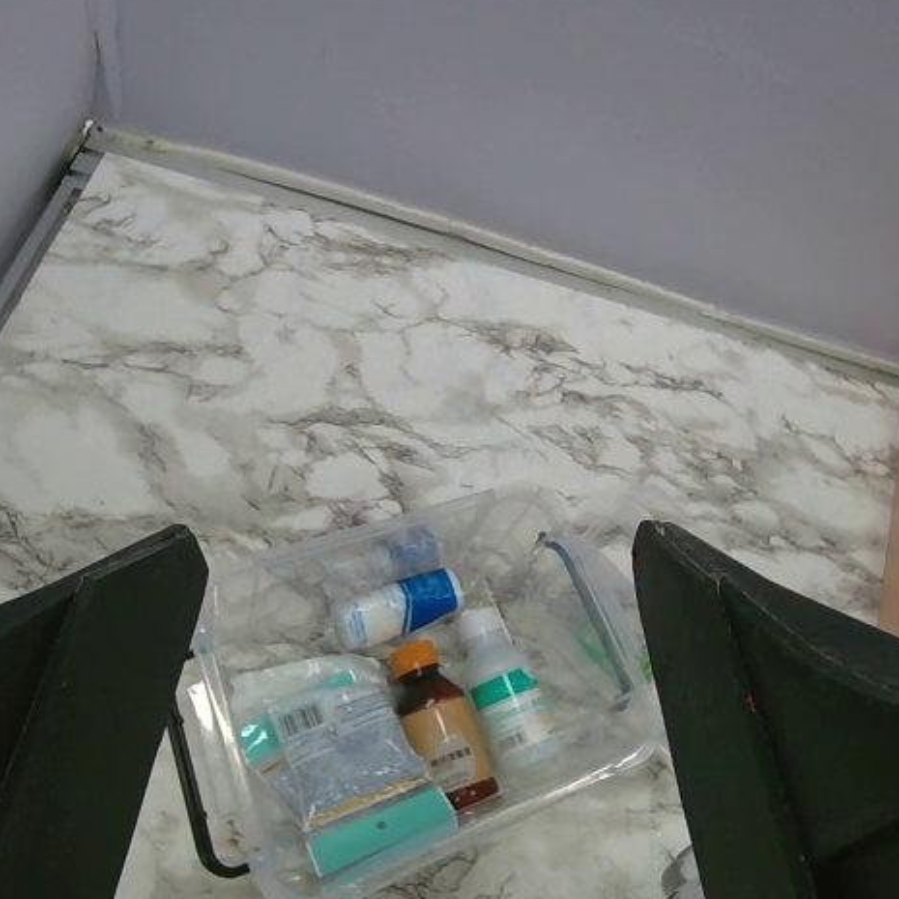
The brown bottle less wide than 6 cm? Return a boolean. True
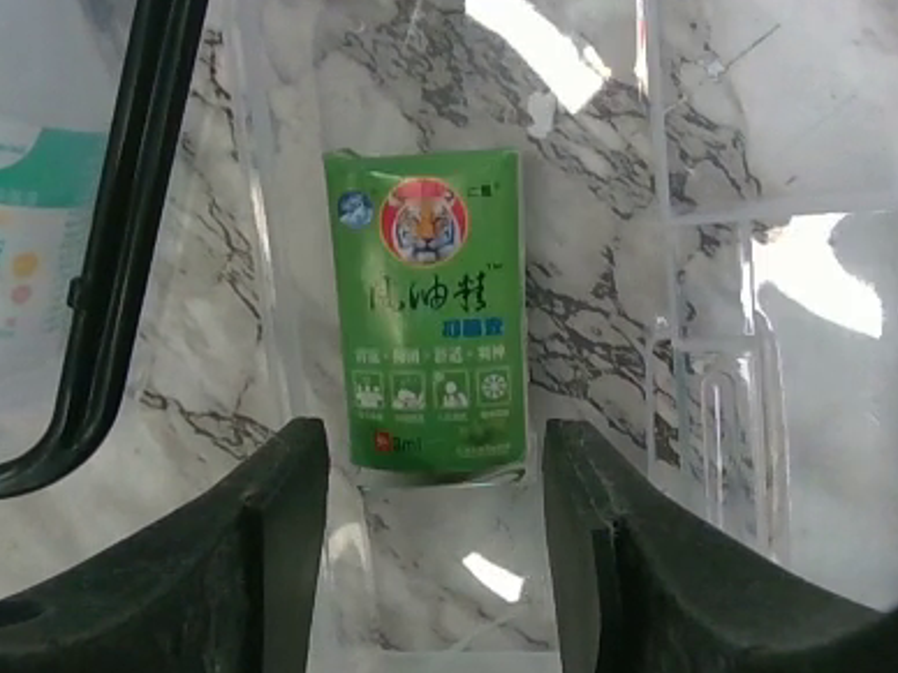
The small green box less wide than 2 cm? Return a boolean. False
